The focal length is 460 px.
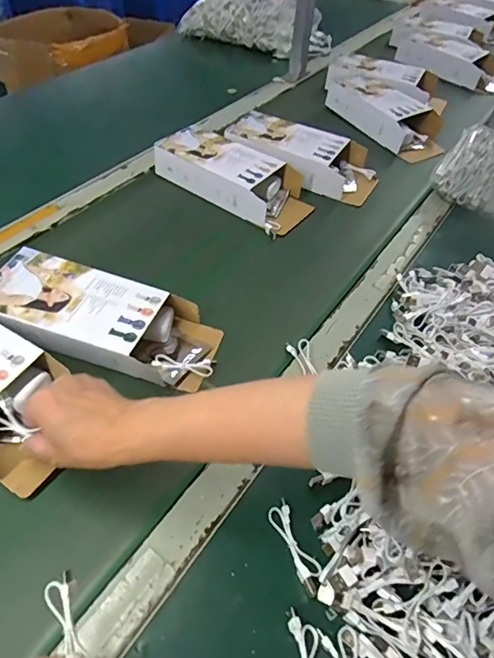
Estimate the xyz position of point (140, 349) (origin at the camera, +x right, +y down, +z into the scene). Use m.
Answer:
(-0.121, 0.023, 0.525)

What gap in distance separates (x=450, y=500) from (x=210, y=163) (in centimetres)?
58.5

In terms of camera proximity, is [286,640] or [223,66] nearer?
[286,640]

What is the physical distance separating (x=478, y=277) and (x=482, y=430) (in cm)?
35.2

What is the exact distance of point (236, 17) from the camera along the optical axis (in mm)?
1109

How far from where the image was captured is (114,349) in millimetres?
465

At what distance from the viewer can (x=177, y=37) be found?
123.1 centimetres

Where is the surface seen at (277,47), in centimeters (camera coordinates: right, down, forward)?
(7.1, -65.8, 108.5)

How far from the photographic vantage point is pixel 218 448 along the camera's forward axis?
0.323 metres

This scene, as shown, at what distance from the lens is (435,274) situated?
60.9cm

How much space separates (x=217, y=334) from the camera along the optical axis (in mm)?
544

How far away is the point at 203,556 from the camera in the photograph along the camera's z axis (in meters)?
0.384

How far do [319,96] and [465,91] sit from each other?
33.3 cm

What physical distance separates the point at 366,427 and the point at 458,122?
1039mm

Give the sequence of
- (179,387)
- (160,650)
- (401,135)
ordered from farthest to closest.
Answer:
1. (401,135)
2. (179,387)
3. (160,650)

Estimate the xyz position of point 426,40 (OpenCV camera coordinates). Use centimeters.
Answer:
(41.5, -66.4, 106.8)

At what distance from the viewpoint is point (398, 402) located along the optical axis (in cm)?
26.1

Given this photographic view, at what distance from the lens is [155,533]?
39.6 centimetres

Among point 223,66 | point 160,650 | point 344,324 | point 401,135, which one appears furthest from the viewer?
point 223,66

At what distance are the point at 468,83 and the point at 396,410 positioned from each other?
1.094 m

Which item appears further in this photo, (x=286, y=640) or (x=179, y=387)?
(x=179, y=387)

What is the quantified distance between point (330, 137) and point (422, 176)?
17.5 cm

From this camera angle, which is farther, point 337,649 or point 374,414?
point 337,649
